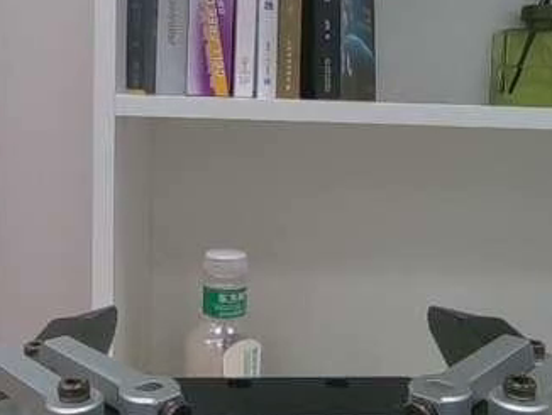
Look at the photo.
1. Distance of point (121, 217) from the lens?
599 mm
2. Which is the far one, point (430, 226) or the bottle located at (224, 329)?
point (430, 226)
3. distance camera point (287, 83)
596 mm
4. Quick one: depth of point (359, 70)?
700 mm
